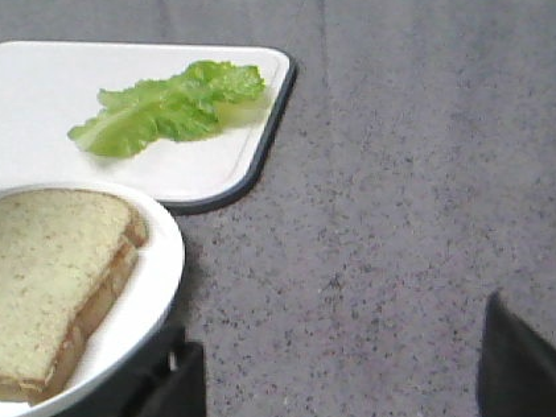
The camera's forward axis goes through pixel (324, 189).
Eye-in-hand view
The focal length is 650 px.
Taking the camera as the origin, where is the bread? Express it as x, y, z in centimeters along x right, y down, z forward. (-16.2, 5.6, 33.4)
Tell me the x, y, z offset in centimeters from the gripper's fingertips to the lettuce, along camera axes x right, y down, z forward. (-10.6, -9.5, 37.8)
